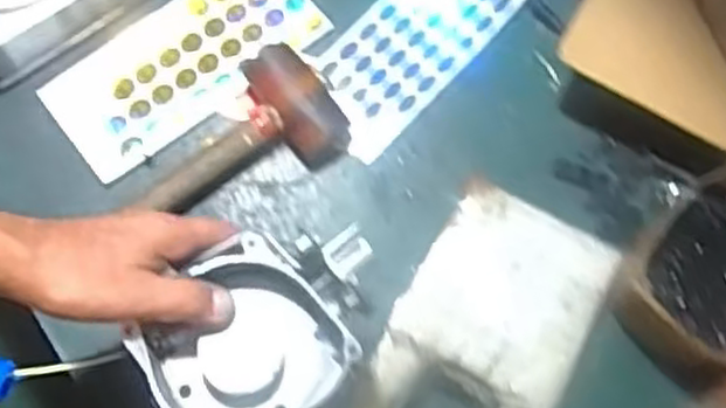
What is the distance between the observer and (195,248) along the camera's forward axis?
538mm

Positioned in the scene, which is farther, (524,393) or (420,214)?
(420,214)

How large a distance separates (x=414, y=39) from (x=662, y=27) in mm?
218

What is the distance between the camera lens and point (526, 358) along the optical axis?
680 mm

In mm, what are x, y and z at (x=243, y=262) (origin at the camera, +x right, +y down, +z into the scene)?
(-73, 35, 534)

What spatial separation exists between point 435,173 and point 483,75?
10.3 centimetres

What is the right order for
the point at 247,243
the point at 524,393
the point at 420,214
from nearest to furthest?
the point at 247,243, the point at 524,393, the point at 420,214

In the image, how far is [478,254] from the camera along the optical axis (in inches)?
27.38

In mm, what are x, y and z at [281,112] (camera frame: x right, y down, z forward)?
(-70, -78, 733)

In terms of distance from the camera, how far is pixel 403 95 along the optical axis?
0.783 meters

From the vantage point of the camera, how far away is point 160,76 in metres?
0.768

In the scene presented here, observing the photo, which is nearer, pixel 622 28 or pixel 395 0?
pixel 622 28

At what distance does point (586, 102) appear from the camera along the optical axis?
0.775 meters

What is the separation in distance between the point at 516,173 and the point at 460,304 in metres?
0.143

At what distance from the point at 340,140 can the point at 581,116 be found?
22.0 cm

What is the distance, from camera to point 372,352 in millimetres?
664

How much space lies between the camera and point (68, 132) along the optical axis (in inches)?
29.29

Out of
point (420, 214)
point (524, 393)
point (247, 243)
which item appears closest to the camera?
point (247, 243)

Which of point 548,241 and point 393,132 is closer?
point 548,241

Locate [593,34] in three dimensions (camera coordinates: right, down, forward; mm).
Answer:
(195, -144, 724)

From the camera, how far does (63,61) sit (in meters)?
0.761

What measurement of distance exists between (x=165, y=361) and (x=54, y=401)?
1.752ft

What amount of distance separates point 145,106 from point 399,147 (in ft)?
0.748
